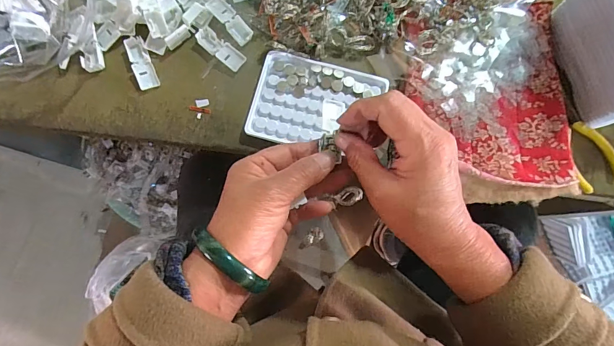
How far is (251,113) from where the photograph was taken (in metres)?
0.347

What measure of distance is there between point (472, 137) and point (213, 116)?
263 millimetres

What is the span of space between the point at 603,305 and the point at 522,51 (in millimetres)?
678

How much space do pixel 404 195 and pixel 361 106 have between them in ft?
0.224

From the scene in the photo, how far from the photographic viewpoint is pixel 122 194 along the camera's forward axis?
0.759 m

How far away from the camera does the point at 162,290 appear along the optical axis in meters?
0.225

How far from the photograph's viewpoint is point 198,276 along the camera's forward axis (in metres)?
0.234

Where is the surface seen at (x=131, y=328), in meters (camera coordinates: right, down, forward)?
(-0.111, 0.099, 0.220)

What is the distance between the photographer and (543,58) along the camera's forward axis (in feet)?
1.173

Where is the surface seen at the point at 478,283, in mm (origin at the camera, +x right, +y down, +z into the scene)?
(117, 75, 237)

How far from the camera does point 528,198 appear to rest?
1.119 feet

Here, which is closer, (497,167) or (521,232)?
(497,167)

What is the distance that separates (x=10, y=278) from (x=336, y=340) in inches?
44.42

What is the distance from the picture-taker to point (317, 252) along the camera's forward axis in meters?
1.017

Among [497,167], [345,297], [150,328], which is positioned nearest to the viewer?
[150,328]

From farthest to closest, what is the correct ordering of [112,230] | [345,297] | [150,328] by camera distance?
[112,230], [345,297], [150,328]

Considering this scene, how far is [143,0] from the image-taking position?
348 mm

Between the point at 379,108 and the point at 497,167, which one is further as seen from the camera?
the point at 497,167

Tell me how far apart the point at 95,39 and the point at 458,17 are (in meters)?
0.370

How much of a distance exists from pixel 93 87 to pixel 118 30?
6.4 cm

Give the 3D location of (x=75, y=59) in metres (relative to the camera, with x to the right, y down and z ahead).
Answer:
(-0.232, -0.113, 0.346)

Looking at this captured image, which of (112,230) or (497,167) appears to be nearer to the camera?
(497,167)

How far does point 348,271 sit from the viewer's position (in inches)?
16.94
